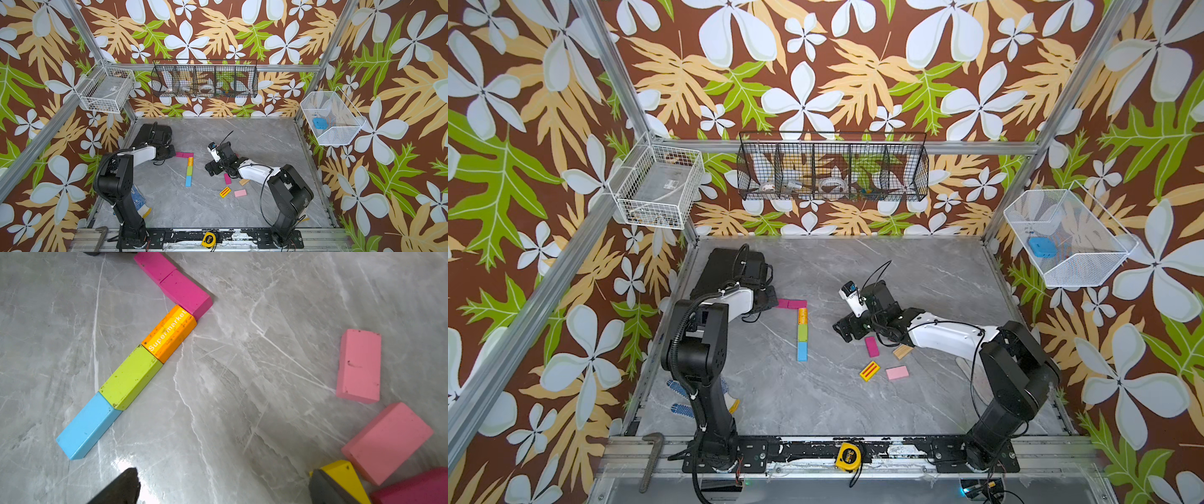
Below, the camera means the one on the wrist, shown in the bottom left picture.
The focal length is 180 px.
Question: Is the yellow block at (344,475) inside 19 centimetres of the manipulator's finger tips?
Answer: yes

